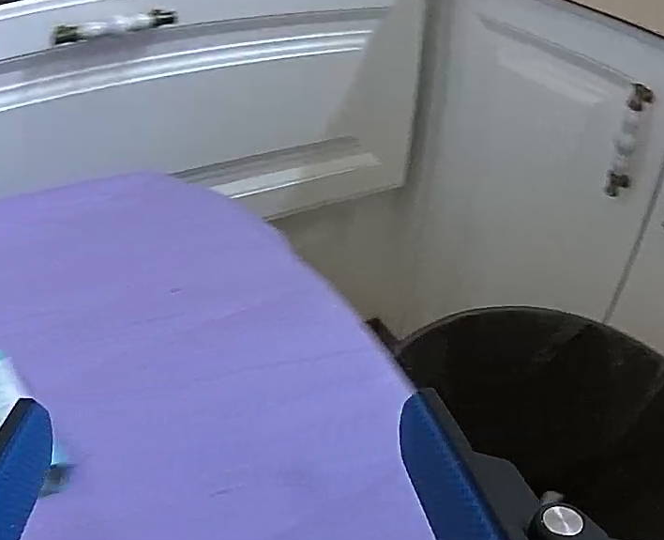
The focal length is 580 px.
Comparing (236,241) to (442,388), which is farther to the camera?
(442,388)

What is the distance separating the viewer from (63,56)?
1.535 feet

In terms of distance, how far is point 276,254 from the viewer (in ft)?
1.049

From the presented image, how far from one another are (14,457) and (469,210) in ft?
2.382

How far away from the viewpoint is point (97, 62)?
1.607 ft

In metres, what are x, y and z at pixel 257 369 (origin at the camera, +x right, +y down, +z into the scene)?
(-0.031, 0.043, 0.244)

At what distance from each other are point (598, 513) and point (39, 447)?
0.439 meters

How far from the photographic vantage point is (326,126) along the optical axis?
2.248 ft

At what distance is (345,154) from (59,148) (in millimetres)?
358

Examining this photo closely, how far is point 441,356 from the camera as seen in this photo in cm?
40.1

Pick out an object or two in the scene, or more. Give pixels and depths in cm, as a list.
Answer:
- purple tablecloth (122, 342): 24.9 cm

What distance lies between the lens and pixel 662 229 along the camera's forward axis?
20.16 inches

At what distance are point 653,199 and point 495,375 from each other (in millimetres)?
263

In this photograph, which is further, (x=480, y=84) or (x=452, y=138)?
(x=452, y=138)

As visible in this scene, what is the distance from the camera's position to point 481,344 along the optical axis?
41.3 cm

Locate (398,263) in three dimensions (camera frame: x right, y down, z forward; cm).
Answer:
(10.8, -1.0, 93.2)

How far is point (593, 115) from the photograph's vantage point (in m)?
0.546

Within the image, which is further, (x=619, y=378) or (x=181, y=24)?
(x=181, y=24)
